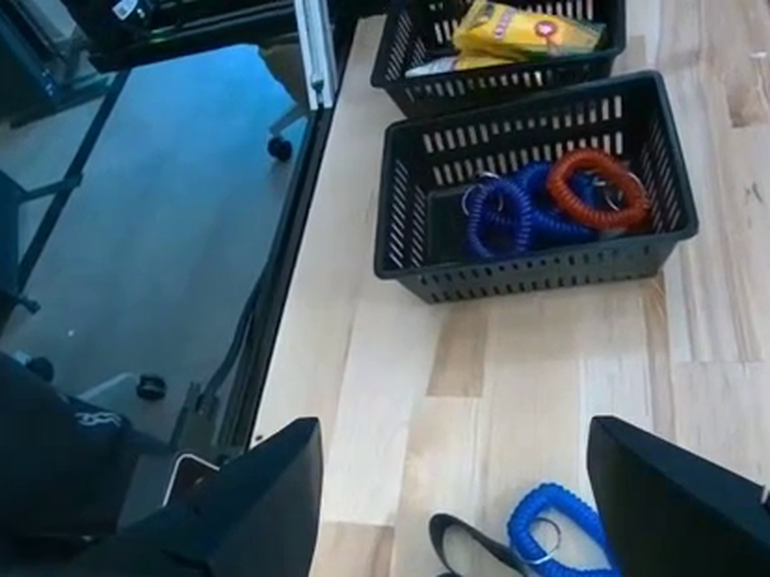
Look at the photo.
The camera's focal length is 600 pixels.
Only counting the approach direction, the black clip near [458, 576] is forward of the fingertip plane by 11.8 cm.
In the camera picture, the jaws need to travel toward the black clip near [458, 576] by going down.
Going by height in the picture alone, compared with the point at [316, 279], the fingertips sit lower.
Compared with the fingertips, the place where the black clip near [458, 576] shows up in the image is lower.
